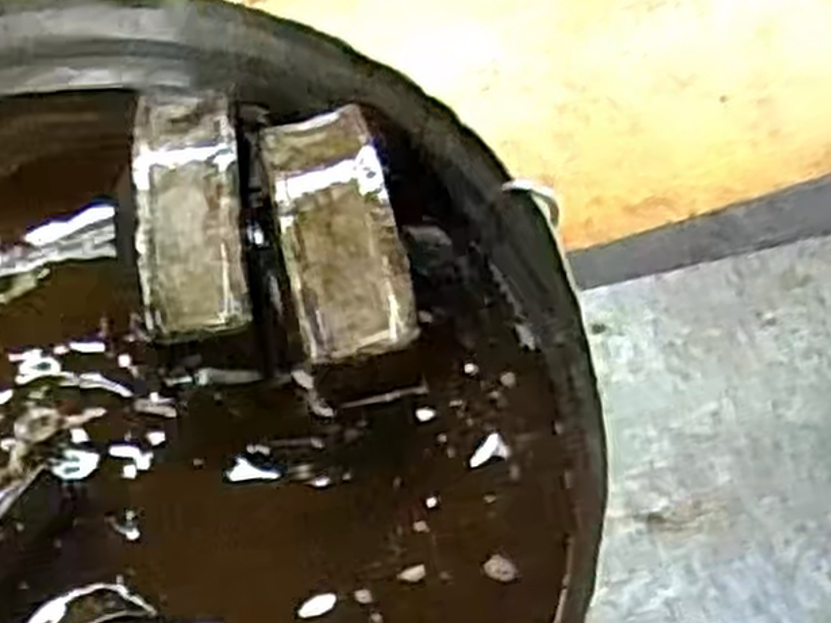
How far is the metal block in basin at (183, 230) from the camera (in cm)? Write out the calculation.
Opposite edges: (177, 92), (198, 340)
Real span: about 14.1 cm
Span in pixels = sqrt((198 - 177)^2 + (340 - 92)^2) = 249 px
Focal length: about 1050 px
Distance = focal length * real span / span in pixels = 1050 * 14.1 / 249 = 59.5 cm
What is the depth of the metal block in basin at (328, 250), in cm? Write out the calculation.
Opposite edges: (316, 116), (369, 356)
Real span: about 13.6 cm
Span in pixels = sqrt((369 - 316)^2 + (356 - 116)^2) = 246 px
Distance = focal length * real span / span in pixels = 1050 * 13.6 / 246 = 58.0 cm
